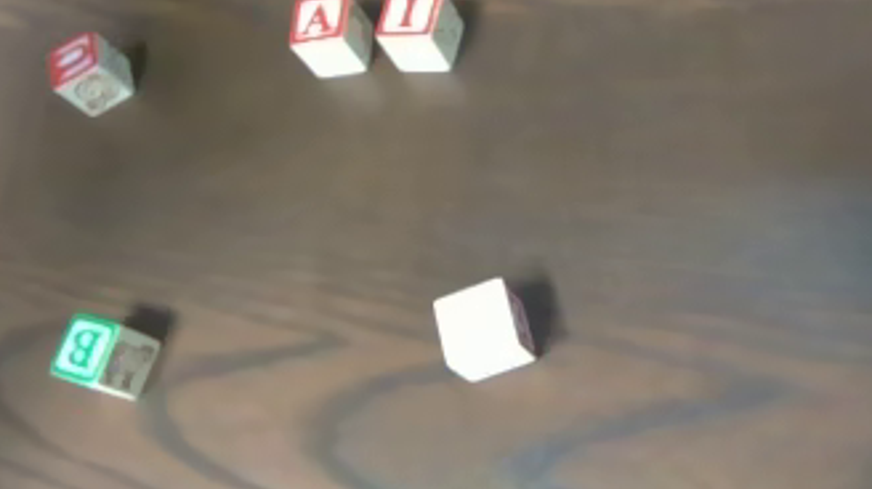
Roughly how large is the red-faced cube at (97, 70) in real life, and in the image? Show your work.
Physical size ~ 4.3 cm
Opposite edges: (56, 92), (127, 56)
Size in pixels = sqrt((127 - 56)**2 + (92 - 56)**2) = 80 px
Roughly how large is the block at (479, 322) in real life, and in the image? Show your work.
Physical size ~ 3.8 cm
Opposite edges: (468, 287), (497, 373)
Size in pixels = sqrt((497 - 468)**2 + (373 - 287)**2) = 91 px
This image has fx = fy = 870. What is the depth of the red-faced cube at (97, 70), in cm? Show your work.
Depth = focal length * physical size / size in pixels = 870 * 4.3 / 80 = 46.8 cm
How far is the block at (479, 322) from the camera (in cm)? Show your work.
Depth = focal length * physical size / size in pixels = 870 * 3.8 / 91 = 36.3 cm
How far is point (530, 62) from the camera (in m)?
0.42
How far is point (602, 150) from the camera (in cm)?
39.6
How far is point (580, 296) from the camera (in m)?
0.37
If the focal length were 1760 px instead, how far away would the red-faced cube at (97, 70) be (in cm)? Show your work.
Depth = focal length * physical size / size in pixels = 1760 * 4.3 / 80 = 94.6 cm
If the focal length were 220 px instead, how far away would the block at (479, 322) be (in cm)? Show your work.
Depth = focal length * physical size / size in pixels = 220 * 3.8 / 91 = 9.2 cm
